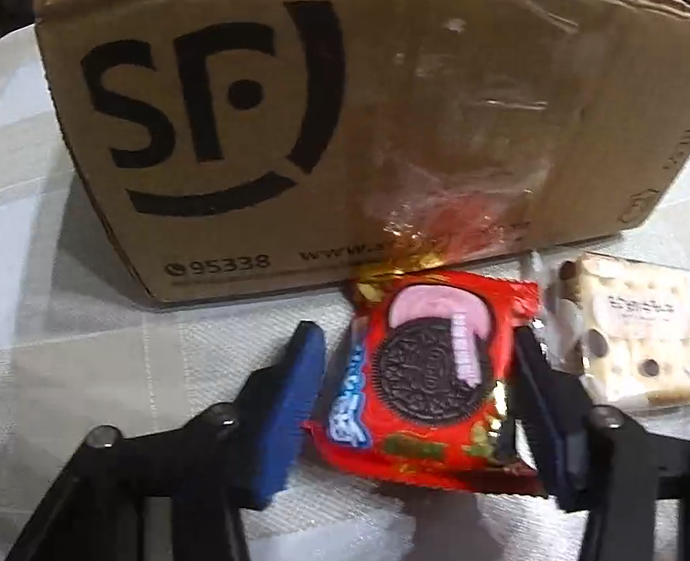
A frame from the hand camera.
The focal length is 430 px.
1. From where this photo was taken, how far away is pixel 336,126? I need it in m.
0.095
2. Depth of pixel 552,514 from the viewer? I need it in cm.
11.9
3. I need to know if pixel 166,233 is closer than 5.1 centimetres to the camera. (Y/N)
N
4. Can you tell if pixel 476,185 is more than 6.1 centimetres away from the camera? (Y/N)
Y
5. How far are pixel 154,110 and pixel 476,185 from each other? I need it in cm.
9.2
